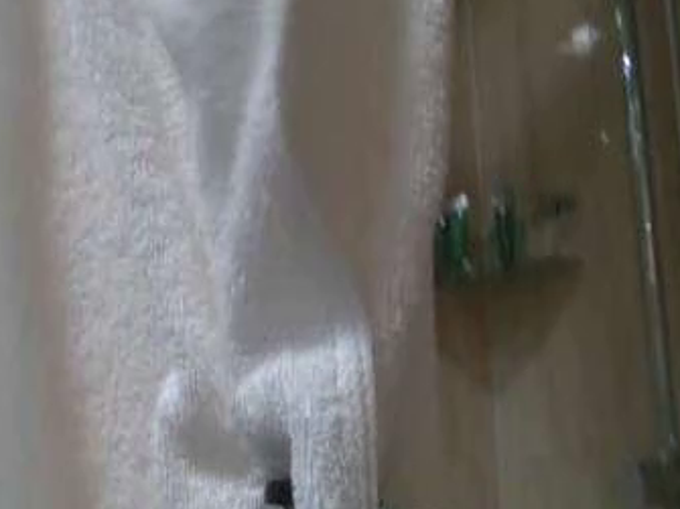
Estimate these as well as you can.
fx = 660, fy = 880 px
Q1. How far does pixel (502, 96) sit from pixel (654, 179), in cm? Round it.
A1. Roughly 33 centimeters

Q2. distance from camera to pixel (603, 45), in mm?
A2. Roughly 930 millimeters

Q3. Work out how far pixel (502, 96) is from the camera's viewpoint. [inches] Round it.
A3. Roughly 44 inches

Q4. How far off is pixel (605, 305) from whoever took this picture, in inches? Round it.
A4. Roughly 37 inches

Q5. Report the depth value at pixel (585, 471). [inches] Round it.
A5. Roughly 38 inches

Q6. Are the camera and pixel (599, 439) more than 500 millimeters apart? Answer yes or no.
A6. Yes

